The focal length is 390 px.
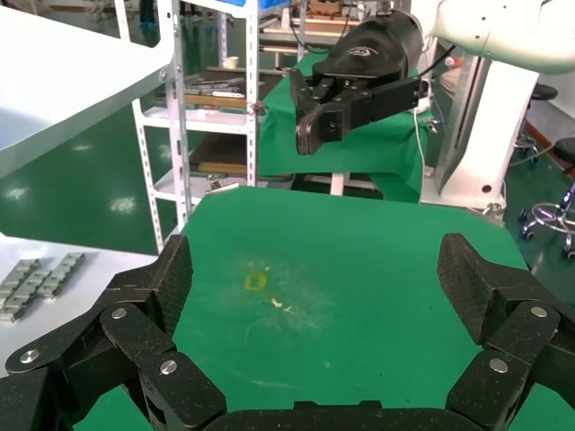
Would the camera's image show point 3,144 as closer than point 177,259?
No

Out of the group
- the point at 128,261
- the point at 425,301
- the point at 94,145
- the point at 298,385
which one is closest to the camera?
the point at 298,385

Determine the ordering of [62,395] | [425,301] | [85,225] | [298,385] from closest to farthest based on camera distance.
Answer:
[62,395] < [298,385] < [425,301] < [85,225]

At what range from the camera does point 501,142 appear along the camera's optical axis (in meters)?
1.874

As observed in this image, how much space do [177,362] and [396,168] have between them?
4.658ft

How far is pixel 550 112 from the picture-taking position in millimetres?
3256

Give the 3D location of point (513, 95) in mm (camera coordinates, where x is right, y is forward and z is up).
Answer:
(1028, 1775, 546)

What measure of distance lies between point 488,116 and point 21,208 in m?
2.537

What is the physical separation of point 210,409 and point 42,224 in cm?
243.3

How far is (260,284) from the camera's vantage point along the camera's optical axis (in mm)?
586

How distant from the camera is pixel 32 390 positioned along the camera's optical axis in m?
0.081

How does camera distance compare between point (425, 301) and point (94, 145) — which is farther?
point (94, 145)

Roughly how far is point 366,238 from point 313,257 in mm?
115

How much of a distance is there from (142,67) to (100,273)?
0.388m

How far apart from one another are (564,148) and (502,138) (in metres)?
0.451

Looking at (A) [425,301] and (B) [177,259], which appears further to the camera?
(A) [425,301]

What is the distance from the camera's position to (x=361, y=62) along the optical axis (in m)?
0.348

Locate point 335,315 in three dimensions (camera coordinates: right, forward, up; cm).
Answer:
(6.7, 54.4, -14.0)

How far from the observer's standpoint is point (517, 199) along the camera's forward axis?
104.04 inches

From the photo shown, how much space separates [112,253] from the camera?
765 mm

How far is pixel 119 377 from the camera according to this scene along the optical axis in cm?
10.5

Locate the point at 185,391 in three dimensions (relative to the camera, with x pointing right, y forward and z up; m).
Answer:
(-0.021, 0.080, -0.037)

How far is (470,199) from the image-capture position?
2.044 meters
